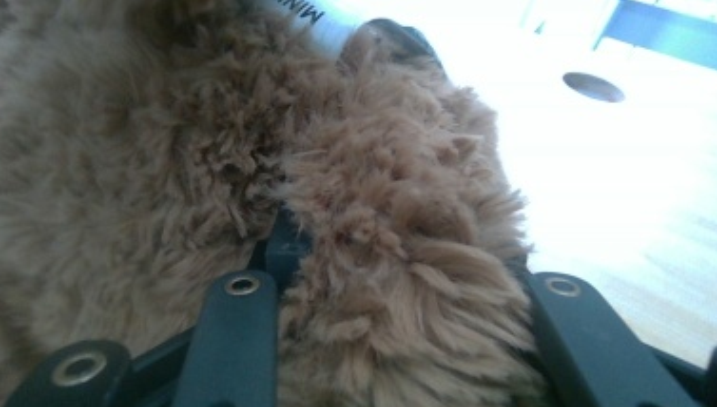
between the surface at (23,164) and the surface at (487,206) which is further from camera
surface at (23,164)

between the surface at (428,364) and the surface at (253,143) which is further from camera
surface at (253,143)

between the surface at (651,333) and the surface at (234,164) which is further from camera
surface at (651,333)

